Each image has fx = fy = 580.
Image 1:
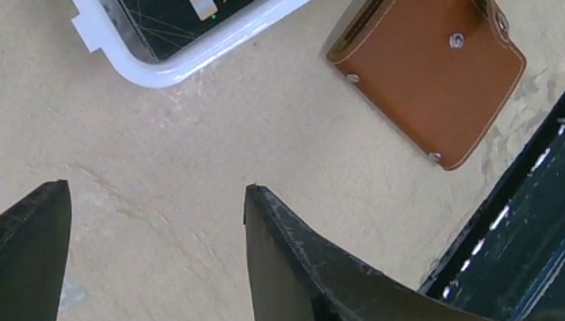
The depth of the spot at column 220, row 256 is 30.3 centimeters.
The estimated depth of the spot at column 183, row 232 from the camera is 28.8 centimeters.
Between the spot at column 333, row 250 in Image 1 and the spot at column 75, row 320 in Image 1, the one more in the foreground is the spot at column 333, row 250 in Image 1.
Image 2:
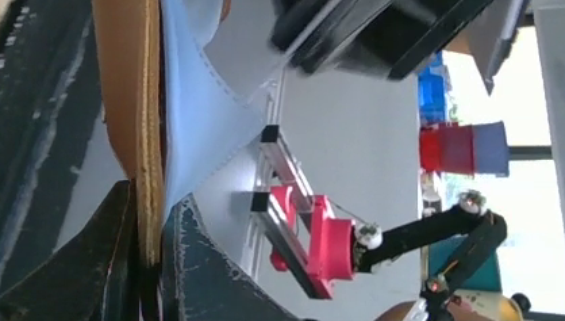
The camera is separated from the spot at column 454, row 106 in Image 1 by 33.5 centimeters.
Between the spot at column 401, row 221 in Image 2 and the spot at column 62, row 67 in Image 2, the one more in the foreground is the spot at column 62, row 67 in Image 2.
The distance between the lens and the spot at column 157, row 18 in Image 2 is 10.7 centimeters.
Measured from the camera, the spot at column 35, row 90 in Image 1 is 23.6 centimeters away.
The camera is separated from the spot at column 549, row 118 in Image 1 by 40.3 centimeters.
